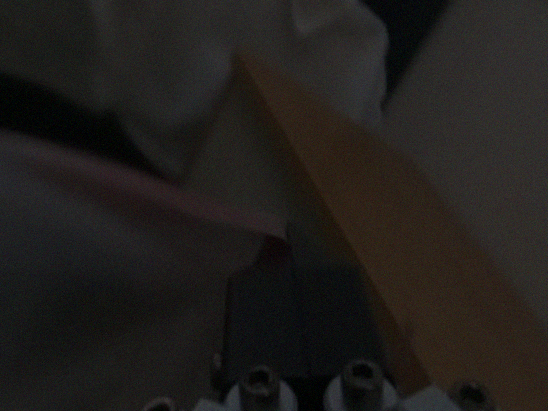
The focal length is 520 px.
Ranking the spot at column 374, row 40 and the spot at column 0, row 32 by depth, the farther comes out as the spot at column 374, row 40.
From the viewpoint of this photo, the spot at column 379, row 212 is 457 mm away.
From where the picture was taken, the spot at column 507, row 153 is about 659 mm away.
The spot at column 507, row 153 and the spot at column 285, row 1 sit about 312 mm from each other.
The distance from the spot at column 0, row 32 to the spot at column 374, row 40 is 491 mm.
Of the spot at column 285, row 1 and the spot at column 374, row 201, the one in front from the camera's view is the spot at column 374, row 201.
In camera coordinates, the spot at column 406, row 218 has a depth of 509 mm.
